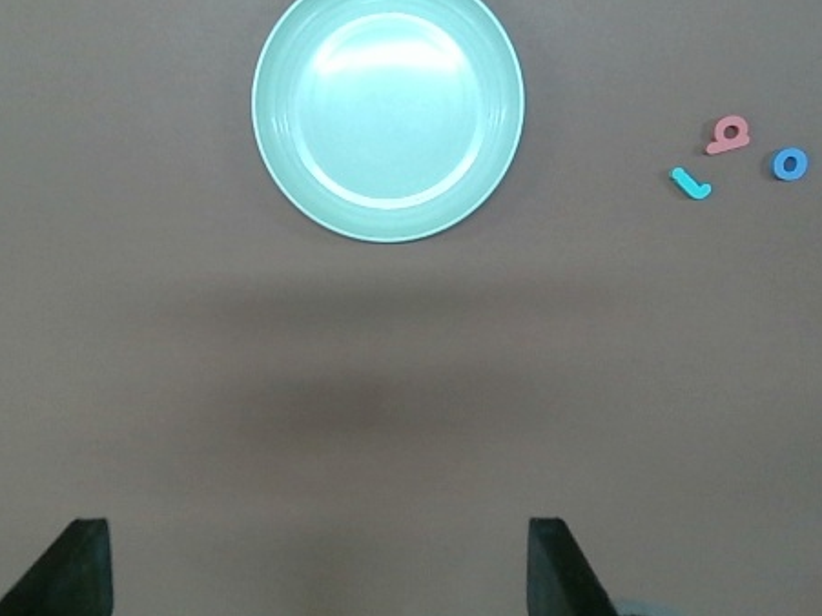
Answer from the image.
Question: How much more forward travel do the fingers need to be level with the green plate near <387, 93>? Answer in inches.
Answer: 14.9 inches.

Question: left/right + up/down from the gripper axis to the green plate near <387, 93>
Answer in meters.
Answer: Right: 0.025 meters / up: 0.159 meters.

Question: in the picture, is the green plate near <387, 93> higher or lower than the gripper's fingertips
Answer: Higher.

